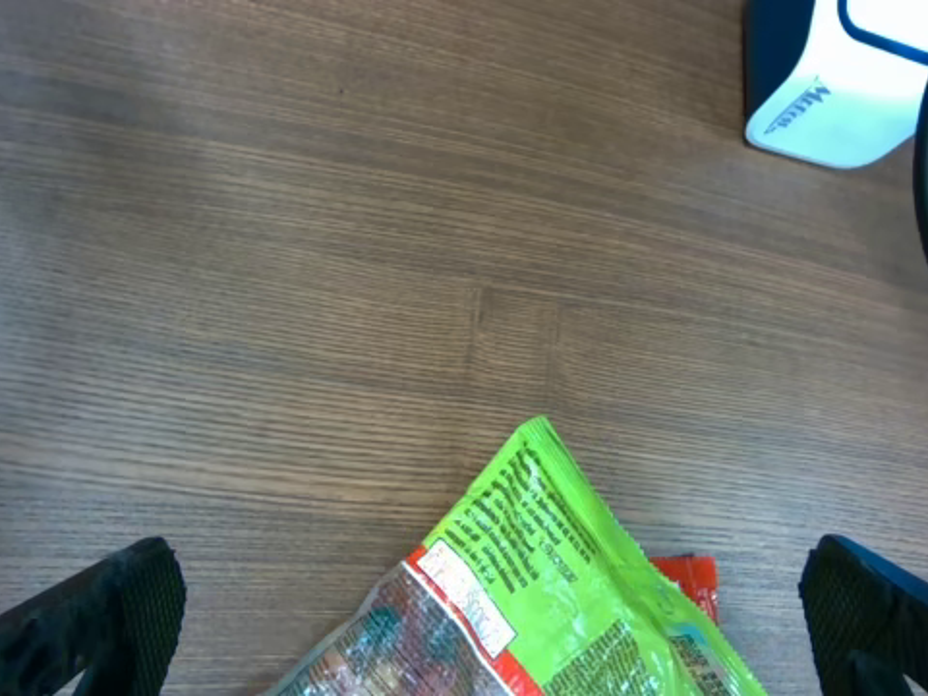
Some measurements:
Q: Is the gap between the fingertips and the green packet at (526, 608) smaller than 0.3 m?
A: Yes
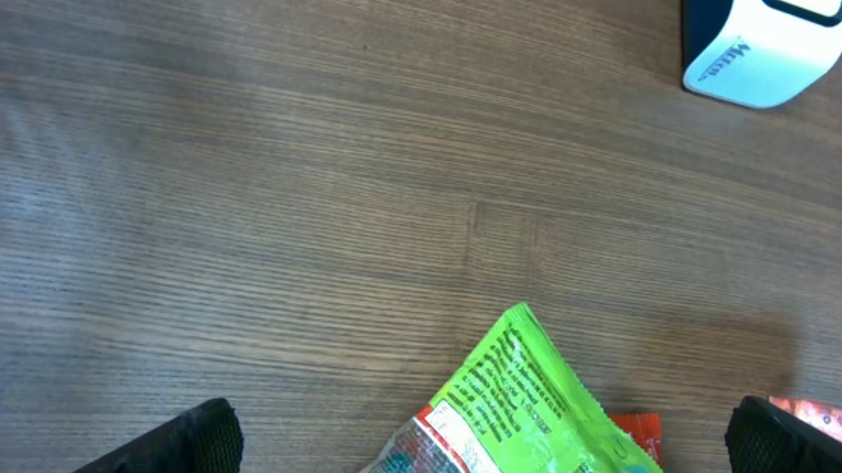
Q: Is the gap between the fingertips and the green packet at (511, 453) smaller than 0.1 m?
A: No
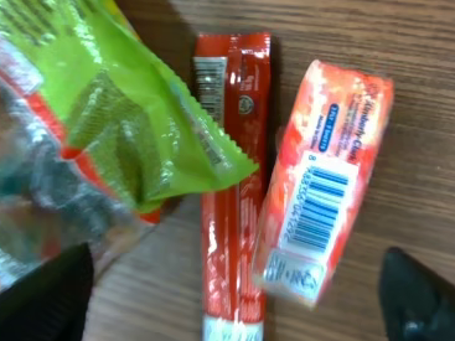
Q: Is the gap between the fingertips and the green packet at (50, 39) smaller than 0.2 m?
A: Yes
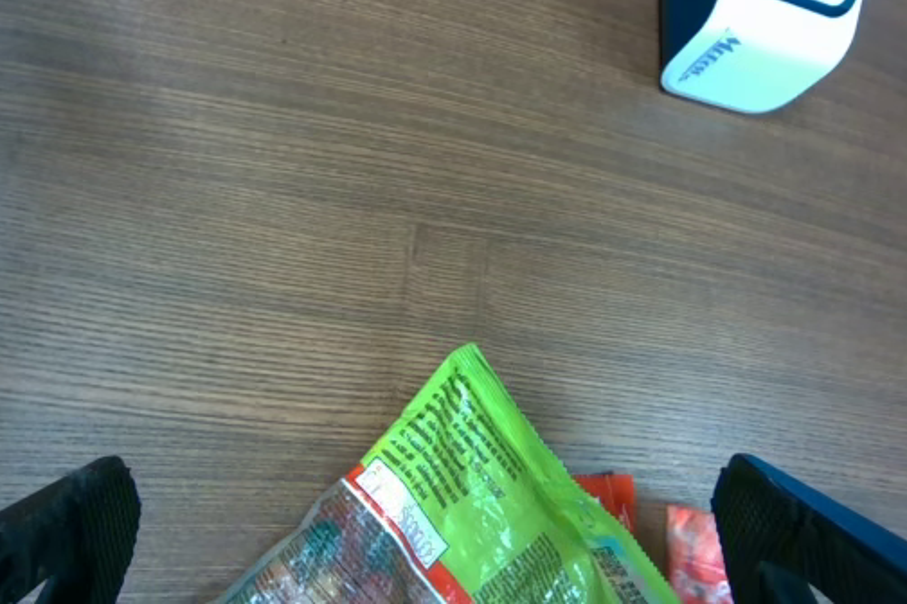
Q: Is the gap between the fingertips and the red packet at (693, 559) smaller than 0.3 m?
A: Yes
